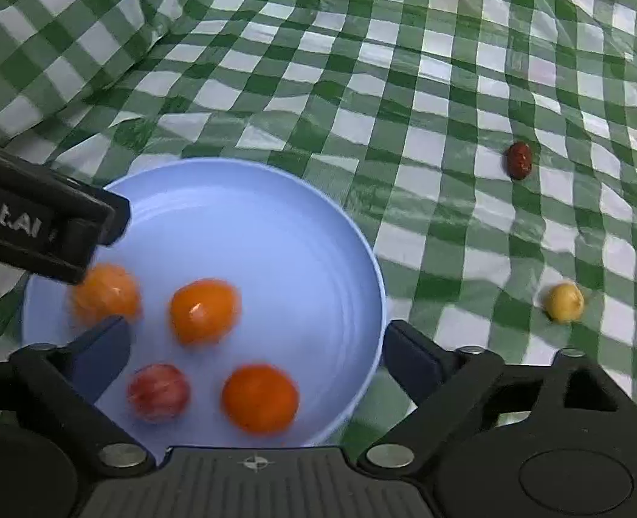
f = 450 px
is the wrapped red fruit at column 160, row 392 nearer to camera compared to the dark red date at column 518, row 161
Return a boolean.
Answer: True
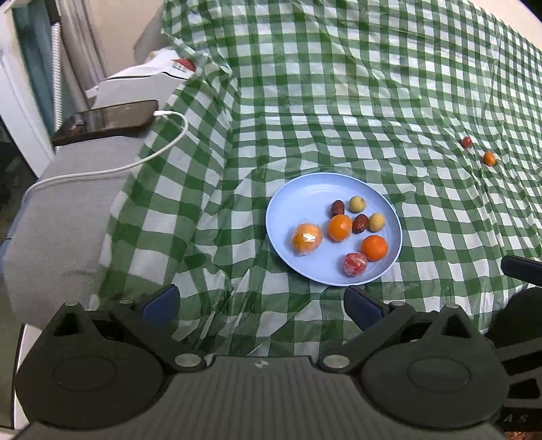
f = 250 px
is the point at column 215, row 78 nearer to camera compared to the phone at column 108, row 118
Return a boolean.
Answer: False
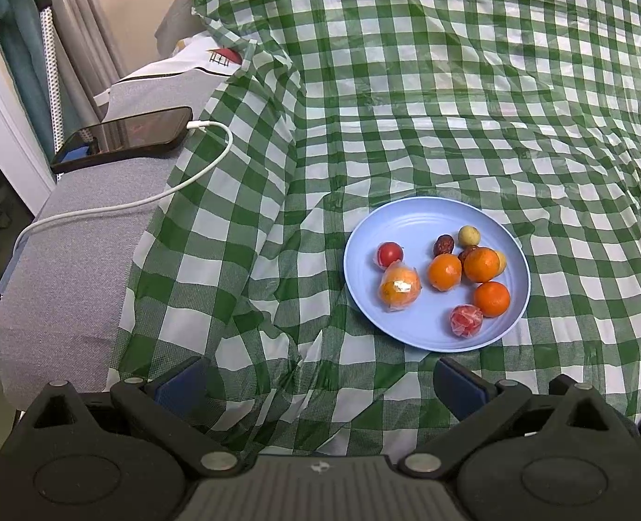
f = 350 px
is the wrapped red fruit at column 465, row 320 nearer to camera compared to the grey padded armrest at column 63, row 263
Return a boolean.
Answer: False
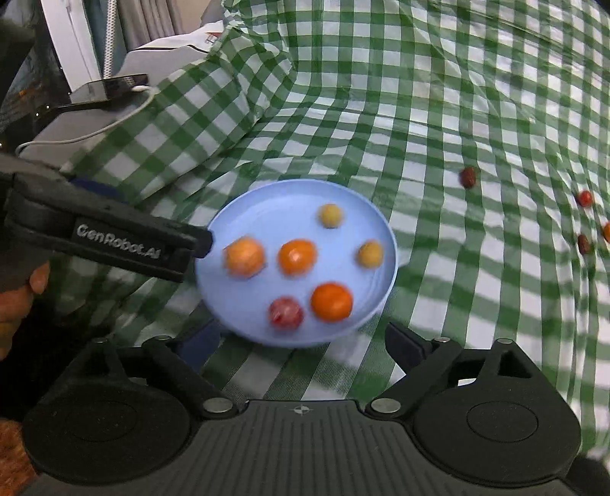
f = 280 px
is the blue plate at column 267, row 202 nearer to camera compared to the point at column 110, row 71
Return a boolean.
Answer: True
